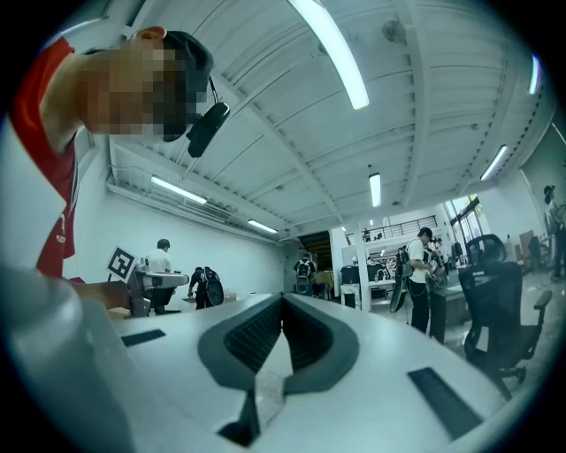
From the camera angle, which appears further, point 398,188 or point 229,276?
point 229,276

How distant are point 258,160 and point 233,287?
3.97m

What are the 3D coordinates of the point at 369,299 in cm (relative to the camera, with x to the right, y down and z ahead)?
(236.5, 200.1, 311.5)

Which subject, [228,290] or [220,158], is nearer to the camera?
[220,158]

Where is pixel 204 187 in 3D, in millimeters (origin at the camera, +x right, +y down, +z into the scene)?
(-1626, -834, 2416)

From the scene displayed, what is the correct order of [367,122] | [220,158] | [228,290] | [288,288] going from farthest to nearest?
[288,288] → [228,290] → [220,158] → [367,122]

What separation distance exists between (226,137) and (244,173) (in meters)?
0.81

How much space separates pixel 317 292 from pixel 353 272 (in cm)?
137.0

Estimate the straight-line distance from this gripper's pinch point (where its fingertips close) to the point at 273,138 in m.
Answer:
1.88

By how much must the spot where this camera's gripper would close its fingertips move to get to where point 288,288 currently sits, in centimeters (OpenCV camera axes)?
(18.5, 265.7, 553.5)

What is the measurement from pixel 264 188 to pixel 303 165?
1.10 m

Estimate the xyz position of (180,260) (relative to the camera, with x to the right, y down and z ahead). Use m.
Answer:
(-2.820, 0.882, 3.040)

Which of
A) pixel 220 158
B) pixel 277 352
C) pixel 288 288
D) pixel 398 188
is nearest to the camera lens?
pixel 277 352

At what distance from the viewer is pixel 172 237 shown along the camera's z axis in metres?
2.99

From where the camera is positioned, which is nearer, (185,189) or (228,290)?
(185,189)

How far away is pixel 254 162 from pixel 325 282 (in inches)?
156.67

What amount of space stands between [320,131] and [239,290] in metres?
4.90

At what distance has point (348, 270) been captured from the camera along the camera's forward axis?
398.8cm

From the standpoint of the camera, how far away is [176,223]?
3127mm

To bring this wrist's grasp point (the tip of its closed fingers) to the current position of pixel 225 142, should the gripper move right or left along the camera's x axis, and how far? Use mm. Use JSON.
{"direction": "left", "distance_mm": 883}

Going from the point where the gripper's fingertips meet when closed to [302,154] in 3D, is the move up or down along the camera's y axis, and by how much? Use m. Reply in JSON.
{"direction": "up", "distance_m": 1.262}

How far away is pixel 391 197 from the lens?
3040 mm

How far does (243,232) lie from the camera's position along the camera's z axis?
4.54 meters

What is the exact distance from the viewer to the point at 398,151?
1.70m

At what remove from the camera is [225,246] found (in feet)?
13.97

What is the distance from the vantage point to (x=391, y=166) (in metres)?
2.05

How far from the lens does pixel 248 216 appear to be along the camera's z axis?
4.07 metres
